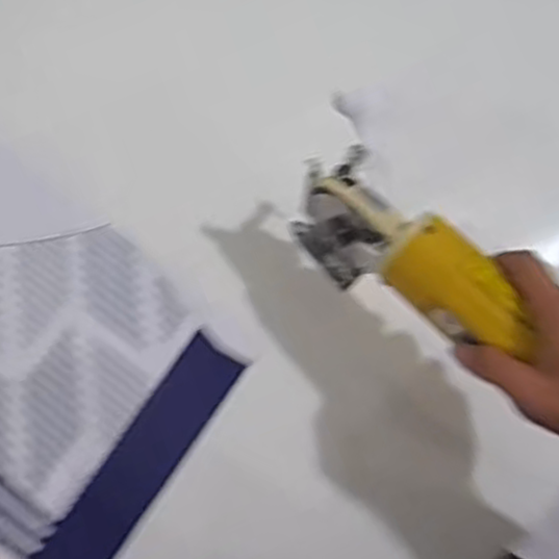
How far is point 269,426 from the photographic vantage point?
0.631 meters

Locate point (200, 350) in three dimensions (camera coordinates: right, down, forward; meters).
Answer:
(-0.067, 0.054, 0.638)

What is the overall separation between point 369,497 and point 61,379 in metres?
0.251

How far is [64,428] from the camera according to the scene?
0.614 meters

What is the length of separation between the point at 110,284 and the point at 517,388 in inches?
12.41

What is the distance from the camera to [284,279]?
0.658 meters

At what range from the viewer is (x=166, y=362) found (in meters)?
0.631

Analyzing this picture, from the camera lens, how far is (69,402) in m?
0.618

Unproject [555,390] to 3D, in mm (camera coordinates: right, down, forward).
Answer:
(156, 60, 491)

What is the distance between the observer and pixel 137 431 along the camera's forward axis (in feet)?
2.047

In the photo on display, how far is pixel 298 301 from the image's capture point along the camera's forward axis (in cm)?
66.0

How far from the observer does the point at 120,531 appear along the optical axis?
2.012 ft

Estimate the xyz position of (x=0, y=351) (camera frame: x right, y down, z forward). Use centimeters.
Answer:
(-22.5, 5.6, 61.4)

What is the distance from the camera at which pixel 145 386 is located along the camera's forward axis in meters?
0.628
